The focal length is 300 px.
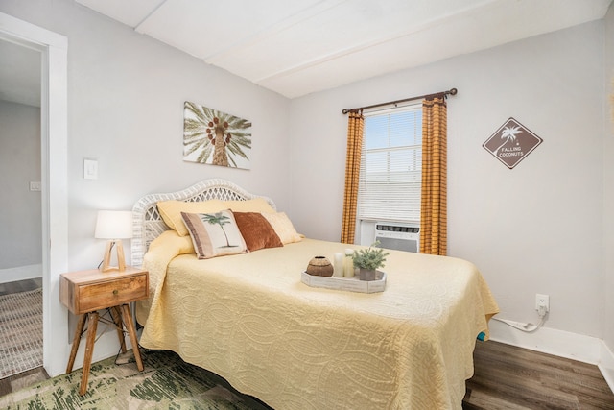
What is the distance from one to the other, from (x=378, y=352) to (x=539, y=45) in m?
2.85

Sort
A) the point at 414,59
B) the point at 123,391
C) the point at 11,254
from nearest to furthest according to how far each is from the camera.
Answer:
1. the point at 123,391
2. the point at 414,59
3. the point at 11,254

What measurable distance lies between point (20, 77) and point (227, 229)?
3288mm

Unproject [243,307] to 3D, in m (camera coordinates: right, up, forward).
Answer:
(-0.34, -0.54, 1.60)

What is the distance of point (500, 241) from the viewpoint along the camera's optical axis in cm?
266

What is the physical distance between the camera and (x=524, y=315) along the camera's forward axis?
2547 mm

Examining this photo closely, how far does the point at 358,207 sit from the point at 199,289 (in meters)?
2.16

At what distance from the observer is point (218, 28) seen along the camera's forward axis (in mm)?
2436

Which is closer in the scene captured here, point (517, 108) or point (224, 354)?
point (224, 354)

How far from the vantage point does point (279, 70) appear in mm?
3215

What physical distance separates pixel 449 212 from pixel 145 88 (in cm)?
296

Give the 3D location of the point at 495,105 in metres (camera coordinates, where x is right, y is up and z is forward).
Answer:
(1.68, 0.89, 2.68)

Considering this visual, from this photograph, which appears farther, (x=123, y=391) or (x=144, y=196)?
(x=144, y=196)

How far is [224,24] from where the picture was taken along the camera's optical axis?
7.82ft

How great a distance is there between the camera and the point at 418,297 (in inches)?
55.4

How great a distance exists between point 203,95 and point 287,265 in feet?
6.54

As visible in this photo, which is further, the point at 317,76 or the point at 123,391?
the point at 317,76

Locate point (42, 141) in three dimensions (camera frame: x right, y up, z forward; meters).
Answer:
(-1.78, 0.43, 2.03)

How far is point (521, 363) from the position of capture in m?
2.23

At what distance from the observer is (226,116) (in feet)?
10.5

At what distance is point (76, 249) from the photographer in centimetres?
214

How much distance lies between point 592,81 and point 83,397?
410cm

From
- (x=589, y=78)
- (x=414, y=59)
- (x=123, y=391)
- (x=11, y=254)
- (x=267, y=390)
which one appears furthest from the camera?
(x=11, y=254)
